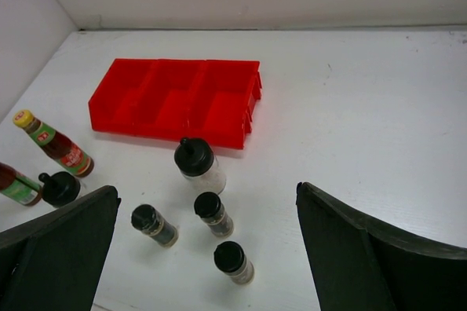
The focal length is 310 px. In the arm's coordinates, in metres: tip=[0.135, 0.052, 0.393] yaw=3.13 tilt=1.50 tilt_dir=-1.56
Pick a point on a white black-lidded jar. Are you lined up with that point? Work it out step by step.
White black-lidded jar: pixel (195, 159)
Going straight down, the gripper lands at: (279, 310)
Error right in the picture ≈ -0.096 m
Error up in the picture ≈ 0.202 m
Picture right, in the arm's axes = (cos(yaw), sin(yaw)) = (cos(3.13), sin(3.13)) = (-1.000, 0.012)
Picture up, in the arm's axes = (-sin(yaw), cos(yaw)) = (-0.012, -1.000)
Move = error right · picture right + error up · picture up = -0.096 · (-1.000, 0.012) + 0.202 · (-0.012, -1.000) = (0.094, -0.203) m
New position = tip + move = (0.135, 0.052) + (0.094, -0.203) = (0.229, -0.151) m
Distance to move = √(0.094² + (-0.203)²) = 0.224 m
Lined up (within 0.02 m)? 0.224 ≥ 0.02, so no
